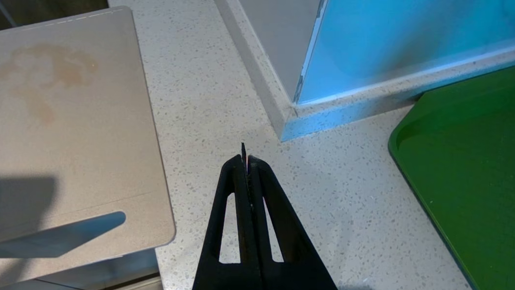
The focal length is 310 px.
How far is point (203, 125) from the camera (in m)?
0.392
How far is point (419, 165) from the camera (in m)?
0.358
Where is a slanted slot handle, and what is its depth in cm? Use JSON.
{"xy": [54, 236], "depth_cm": 34.5}
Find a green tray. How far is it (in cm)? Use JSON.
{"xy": [473, 186], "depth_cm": 34.6}
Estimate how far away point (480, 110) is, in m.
0.375
